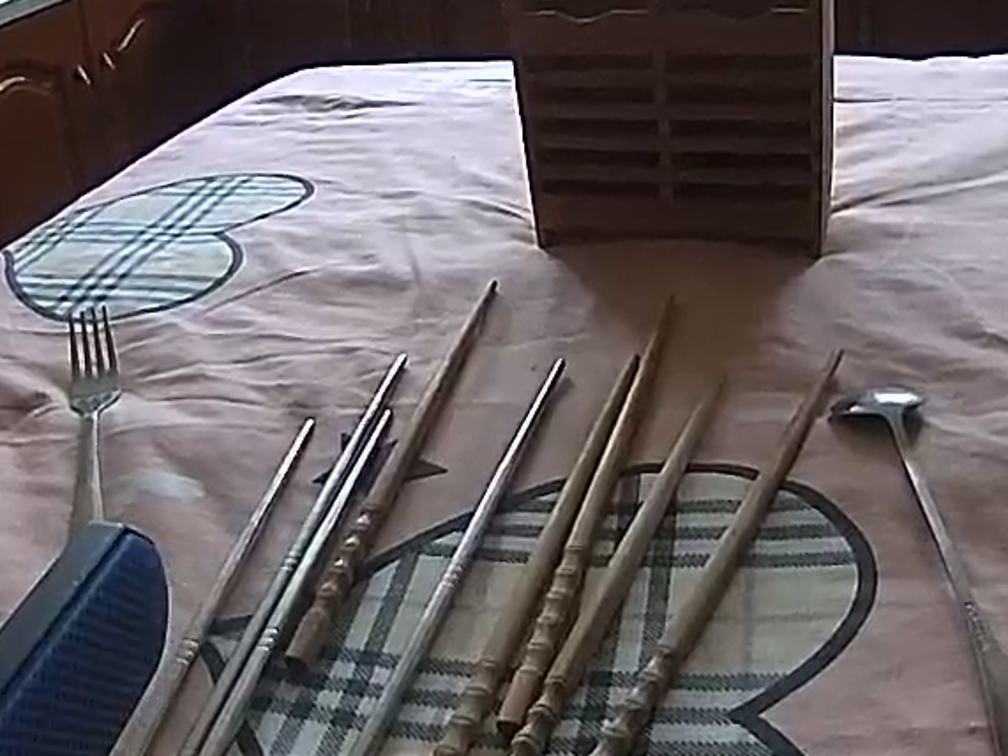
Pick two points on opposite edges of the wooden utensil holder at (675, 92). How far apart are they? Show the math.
Actual span ≈ 15.5 cm
Edges: (510, 49), (836, 54)
Apparent span = √((836 − 510)² + (54 − 49)²) = 326 px
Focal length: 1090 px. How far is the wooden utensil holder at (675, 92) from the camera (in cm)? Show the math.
Distance = focal length × actual span ÷ apparent span = 1090 × 15.5 ÷ 326 = 51.8 cm
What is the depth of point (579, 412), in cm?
39.5
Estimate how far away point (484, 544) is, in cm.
32.7
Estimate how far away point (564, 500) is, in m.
0.34
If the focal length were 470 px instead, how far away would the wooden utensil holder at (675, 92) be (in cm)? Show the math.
Distance = focal length × actual span ÷ apparent span = 470 × 15.5 ÷ 326 = 22.3 cm
